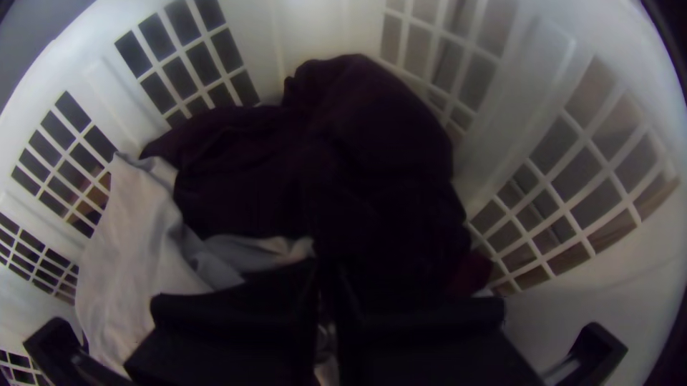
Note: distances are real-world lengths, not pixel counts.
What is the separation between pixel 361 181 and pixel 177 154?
0.403 ft

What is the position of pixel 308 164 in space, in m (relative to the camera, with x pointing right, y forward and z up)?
(-0.008, 0.117, 0.016)

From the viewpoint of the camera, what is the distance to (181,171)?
0.472ft

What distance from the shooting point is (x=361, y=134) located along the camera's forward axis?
4.67 inches

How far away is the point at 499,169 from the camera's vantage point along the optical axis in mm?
129

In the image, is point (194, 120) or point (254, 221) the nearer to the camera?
point (254, 221)

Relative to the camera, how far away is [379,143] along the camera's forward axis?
12.0 cm

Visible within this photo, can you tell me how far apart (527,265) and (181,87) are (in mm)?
298

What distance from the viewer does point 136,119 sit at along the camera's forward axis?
144mm

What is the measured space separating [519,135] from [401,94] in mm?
74

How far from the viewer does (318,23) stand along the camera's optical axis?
156mm

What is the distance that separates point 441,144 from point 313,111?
0.255 feet

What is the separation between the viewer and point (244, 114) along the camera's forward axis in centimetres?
14.6

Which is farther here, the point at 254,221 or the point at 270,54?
the point at 270,54

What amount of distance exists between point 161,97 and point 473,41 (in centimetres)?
21.2

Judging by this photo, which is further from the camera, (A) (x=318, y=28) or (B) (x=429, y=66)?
(A) (x=318, y=28)

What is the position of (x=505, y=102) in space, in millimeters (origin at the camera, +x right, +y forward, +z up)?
(97, 101, 52)

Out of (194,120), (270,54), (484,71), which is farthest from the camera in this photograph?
(270,54)

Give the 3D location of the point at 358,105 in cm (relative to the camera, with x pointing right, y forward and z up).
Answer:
(1.7, 12.2, 4.8)

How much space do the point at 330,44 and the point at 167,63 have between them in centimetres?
12.6

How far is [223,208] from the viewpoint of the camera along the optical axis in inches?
5.07

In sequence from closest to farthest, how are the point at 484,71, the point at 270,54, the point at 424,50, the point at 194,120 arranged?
the point at 484,71 < the point at 424,50 < the point at 194,120 < the point at 270,54

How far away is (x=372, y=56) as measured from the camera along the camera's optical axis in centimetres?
15.5
